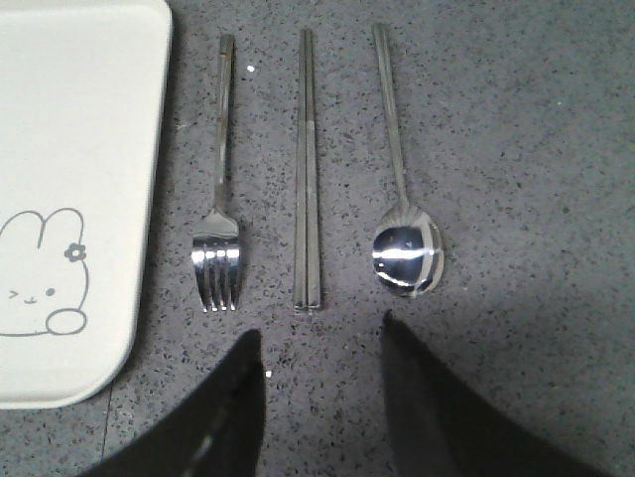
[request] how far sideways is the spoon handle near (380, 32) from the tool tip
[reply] Right by 38 mm
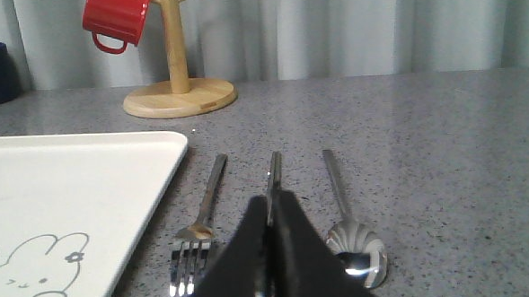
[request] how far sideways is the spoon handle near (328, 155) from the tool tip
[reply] Right by 54 mm
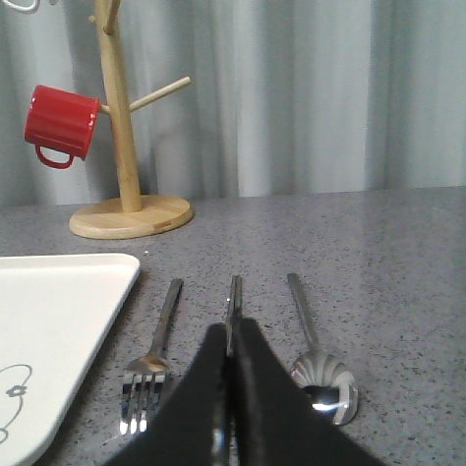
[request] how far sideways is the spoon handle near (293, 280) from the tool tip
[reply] Right by 54 mm
